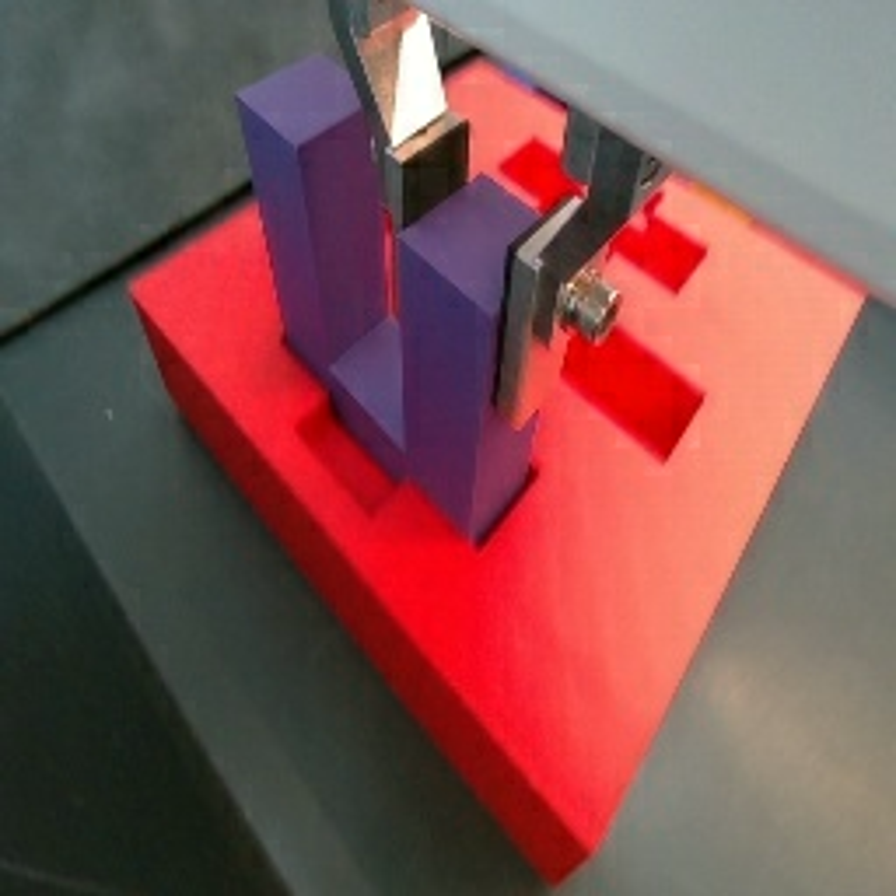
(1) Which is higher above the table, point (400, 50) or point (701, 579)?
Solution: point (400, 50)
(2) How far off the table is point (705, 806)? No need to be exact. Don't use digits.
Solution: zero millimetres
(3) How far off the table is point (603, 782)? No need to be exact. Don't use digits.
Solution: fifty-two millimetres
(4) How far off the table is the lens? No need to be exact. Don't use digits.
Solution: two hundred three millimetres
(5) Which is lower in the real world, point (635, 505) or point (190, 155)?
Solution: point (190, 155)
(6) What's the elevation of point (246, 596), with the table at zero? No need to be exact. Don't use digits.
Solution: zero millimetres
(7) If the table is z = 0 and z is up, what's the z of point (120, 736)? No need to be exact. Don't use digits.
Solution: twenty millimetres
